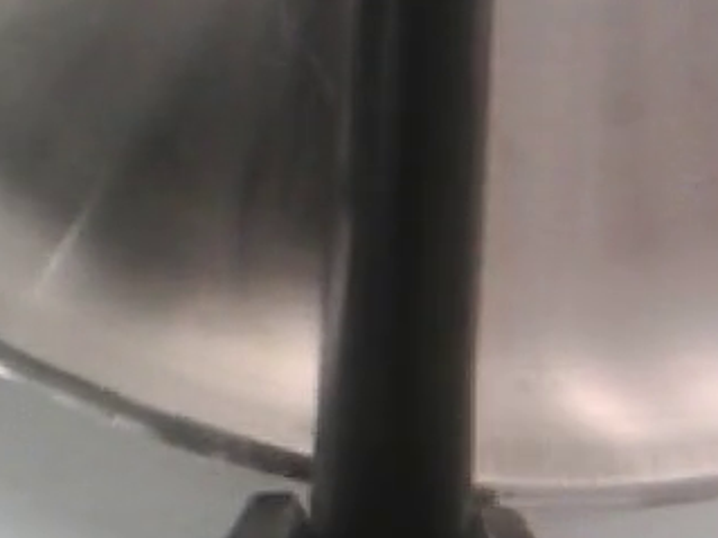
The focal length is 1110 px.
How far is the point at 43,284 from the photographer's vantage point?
0.125 m

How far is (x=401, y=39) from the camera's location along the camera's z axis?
0.115m

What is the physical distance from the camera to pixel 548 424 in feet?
0.441

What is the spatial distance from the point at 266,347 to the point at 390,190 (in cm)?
2.7

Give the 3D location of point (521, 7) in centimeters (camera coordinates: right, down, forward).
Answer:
(1.8, -3.0, 12.8)

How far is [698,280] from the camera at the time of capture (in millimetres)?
134

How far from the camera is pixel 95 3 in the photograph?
0.401 ft

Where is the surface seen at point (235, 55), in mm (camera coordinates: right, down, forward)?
(-14, -24, 124)

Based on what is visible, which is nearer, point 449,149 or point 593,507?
point 449,149

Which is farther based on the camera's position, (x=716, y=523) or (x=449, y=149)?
(x=716, y=523)

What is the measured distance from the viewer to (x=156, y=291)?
0.417ft

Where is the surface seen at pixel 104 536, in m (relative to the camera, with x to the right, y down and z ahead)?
(-0.030, 0.032, 0.133)

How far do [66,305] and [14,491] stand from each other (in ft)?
0.078

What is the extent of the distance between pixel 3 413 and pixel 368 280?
1.87 inches

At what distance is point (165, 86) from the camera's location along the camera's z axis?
0.124 m

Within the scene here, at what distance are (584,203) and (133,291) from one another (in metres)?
0.054

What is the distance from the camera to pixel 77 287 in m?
0.126

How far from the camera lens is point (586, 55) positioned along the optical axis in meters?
0.129

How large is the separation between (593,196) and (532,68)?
0.66 inches
